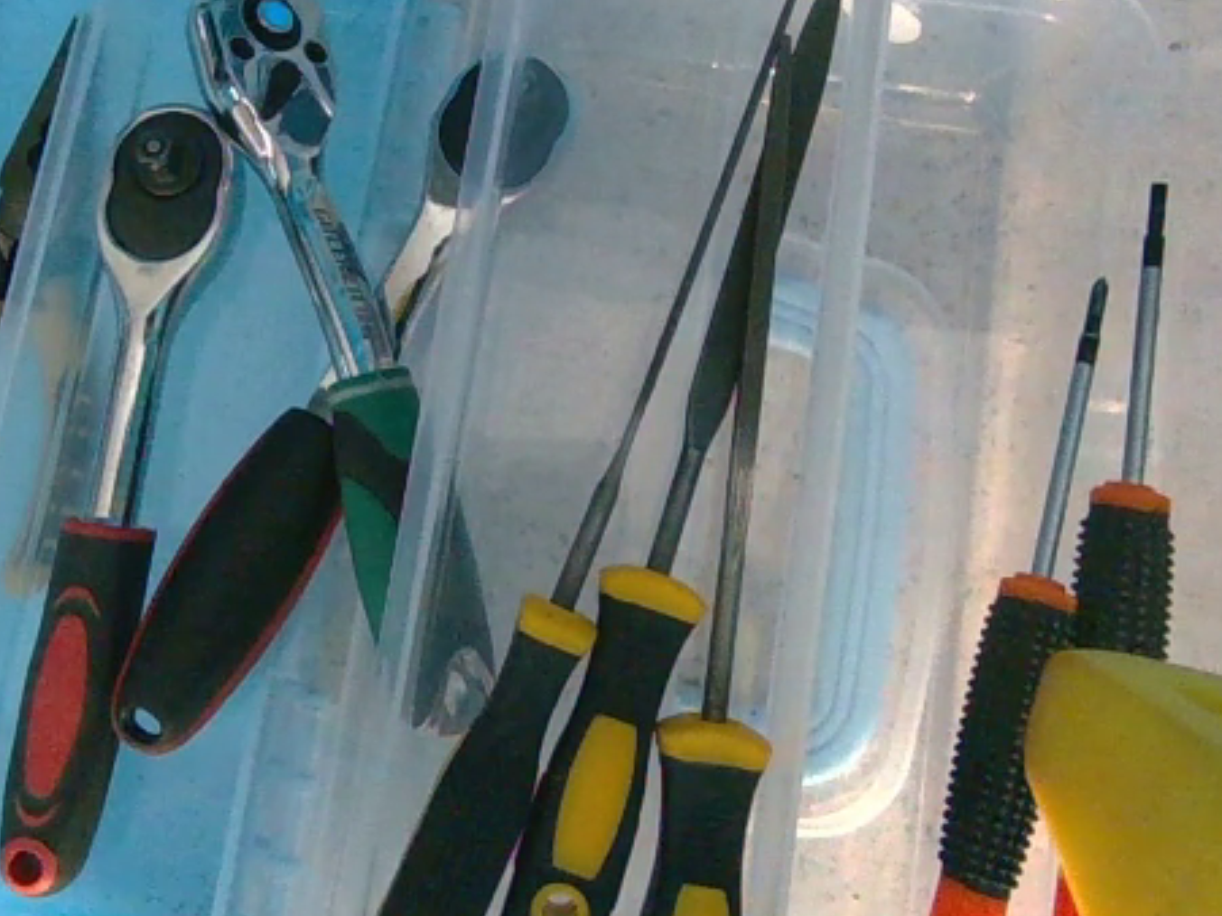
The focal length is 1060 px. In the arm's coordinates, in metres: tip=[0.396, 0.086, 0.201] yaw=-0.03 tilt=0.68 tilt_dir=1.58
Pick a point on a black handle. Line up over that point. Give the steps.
Black handle: at (63, 738)
Where the gripper would land: (515, 645)
Offset right in the image ≈ -0.082 m
Offset up in the image ≈ -0.019 m
Image right, in the arm's axes = (cos(yaw), sin(yaw)) = (cos(-0.03), sin(-0.03)) = (1.000, -0.030)
Image up, in the arm's axes = (-sin(yaw), cos(yaw)) = (0.030, 1.000)
Move = offset right · image right + offset up · image up = -0.082 · (1.000, -0.030) + (-0.019) · (0.030, 1.000) = (-0.083, -0.017) m
New position = tip + move = (0.396, 0.086) + (-0.083, -0.017) = (0.313, 0.069) m
Length of the move = √((-0.083)² + (-0.017)²) = 0.085 m
Lined up already (within 0.02 m)? 0.085 ≥ 0.02, so no
